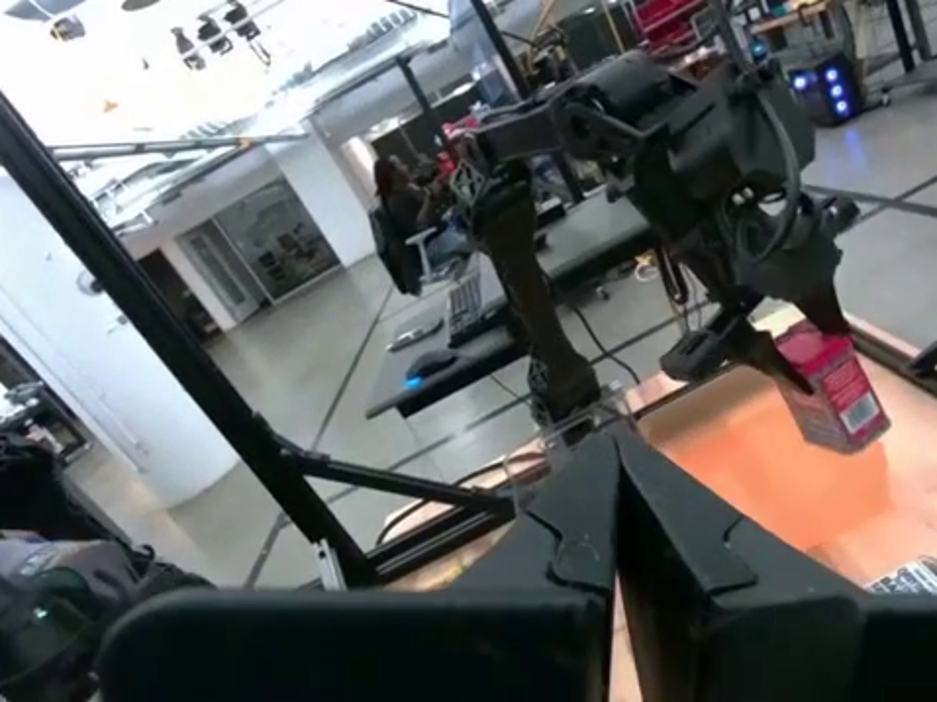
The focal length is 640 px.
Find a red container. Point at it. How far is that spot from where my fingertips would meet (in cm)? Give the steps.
Where the fingertips would meet: at (620, 462), depth ≈ 10.9 cm
Red container: at (830, 385), depth ≈ 46.5 cm
Forward = object depth - fingertip depth = 46.5 - 10.9 = 35.6 cm
Right of the fingertips ≈ 18.8 cm
Down from the fingertips ≈ 0.4 cm
Straight-line distance = sqrt(forward^2 + right^2 + down^2) = sqrt(35.6^2 + 18.8^2 + 0.4^2) = 40.3 cm
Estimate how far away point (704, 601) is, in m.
0.061
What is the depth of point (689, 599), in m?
0.066
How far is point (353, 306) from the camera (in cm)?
541.1
